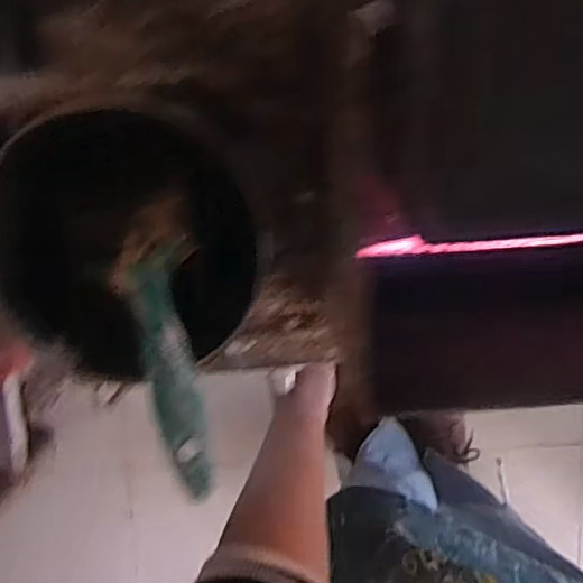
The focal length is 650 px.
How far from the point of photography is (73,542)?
1.11 meters

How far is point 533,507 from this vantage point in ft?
3.70

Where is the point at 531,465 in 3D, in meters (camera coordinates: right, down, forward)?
(0.408, 0.298, 1.114)

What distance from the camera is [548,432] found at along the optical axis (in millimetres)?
1120

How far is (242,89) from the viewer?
29.4cm

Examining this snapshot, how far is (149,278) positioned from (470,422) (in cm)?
86.1

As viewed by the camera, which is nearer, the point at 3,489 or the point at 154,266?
the point at 154,266

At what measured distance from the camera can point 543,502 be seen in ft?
3.72

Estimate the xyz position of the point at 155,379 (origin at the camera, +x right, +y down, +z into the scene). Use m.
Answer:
(-0.067, 0.043, 0.312)

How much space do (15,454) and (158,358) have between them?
2.397 ft

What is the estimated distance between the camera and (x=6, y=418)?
0.91m

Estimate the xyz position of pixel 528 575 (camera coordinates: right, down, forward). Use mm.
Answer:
(255, 308, 705)

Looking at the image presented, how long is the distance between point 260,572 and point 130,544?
83.4 centimetres

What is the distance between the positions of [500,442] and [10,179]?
3.188ft

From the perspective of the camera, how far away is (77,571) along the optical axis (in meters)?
1.11

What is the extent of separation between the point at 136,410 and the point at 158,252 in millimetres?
853

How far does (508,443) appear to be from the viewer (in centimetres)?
109.6

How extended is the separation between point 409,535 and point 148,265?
0.45 metres

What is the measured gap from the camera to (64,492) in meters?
1.10
